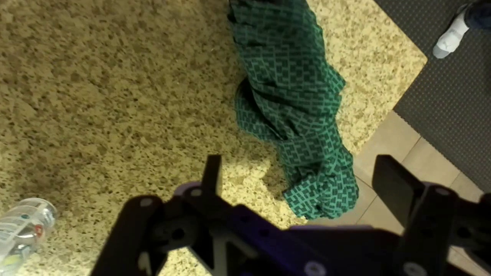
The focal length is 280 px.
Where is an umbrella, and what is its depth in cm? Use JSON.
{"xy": [291, 87], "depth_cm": 21.1}
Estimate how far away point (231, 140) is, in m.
0.268
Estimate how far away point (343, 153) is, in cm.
24.0
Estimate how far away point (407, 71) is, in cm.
29.4
